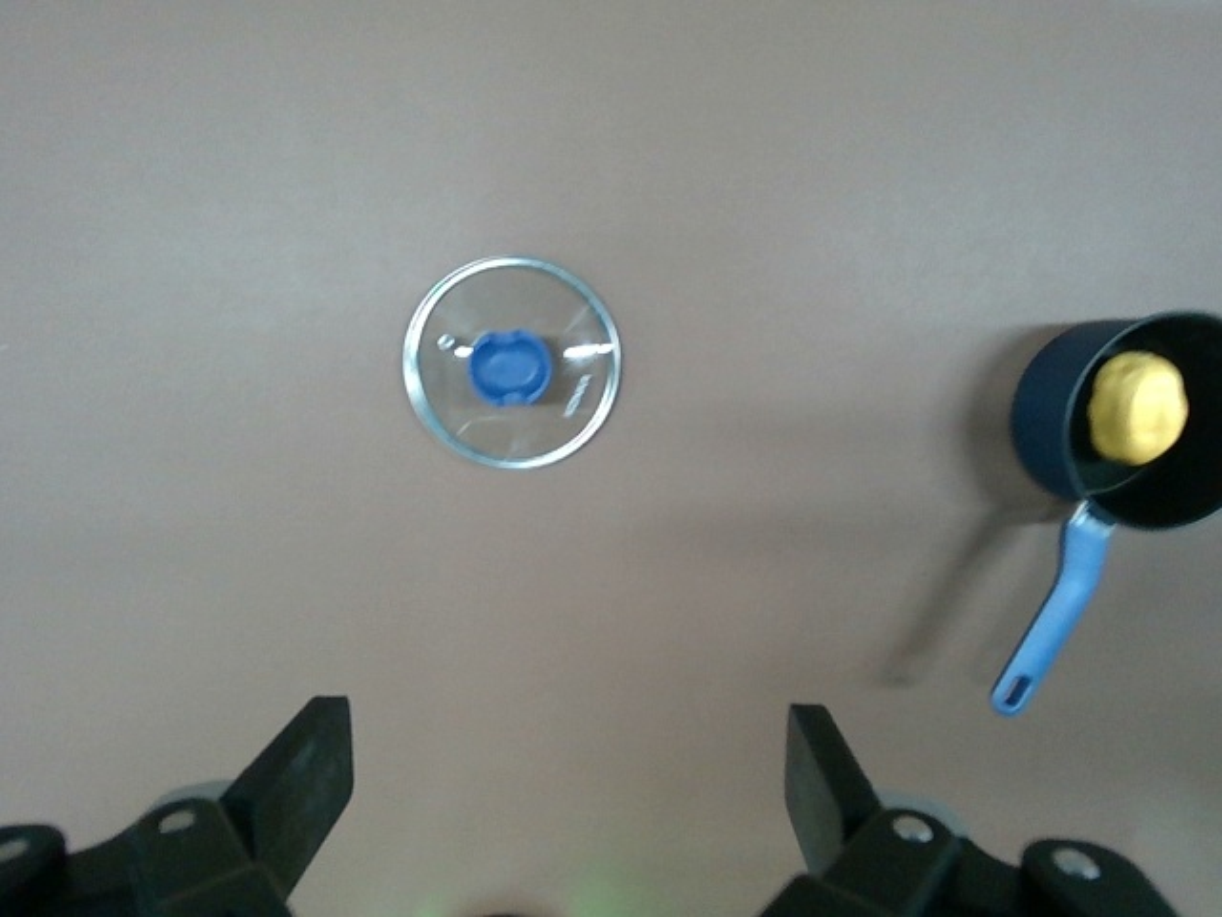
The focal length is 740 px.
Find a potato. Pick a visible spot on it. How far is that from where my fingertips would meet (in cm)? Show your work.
Where the fingertips would meet: at (570, 746), depth ≈ 16.4 cm
Potato: at (1135, 404), depth ≈ 57.9 cm
Ahead = object depth - fingertip depth = 57.9 - 16.4 = 41.5 cm
Right of the fingertips ≈ 41.9 cm
Down from the fingertips ≈ -11.2 cm
Total distance = √(ahead² + right² + down²) = √(41.5² + 41.9² + (-11.2)²) = 60.0 cm
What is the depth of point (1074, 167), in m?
0.61
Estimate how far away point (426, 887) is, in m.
0.69
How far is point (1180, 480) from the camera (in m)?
0.61
